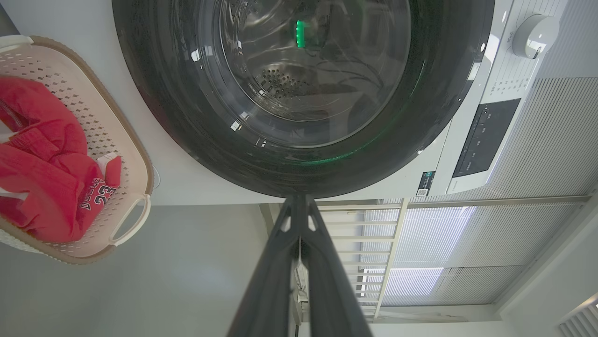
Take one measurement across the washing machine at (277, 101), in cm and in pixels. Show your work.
Physical size ≈ 59.4 cm
Edge pixels: (144, 101), (524, 101)
Size in pixels = 524 - 144 = 380 px
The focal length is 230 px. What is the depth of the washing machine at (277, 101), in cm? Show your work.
Distance = focal length · physical size / size in pixels = 230 · 59.4 / 380 = 36.0 cm
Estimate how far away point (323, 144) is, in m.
0.392
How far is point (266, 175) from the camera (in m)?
0.392
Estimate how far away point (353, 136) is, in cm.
37.6
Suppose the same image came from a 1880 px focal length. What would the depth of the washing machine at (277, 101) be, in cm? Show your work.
Distance = focal length · physical size / size in pixels = 1880 · 59.4 / 380 = 293.9 cm
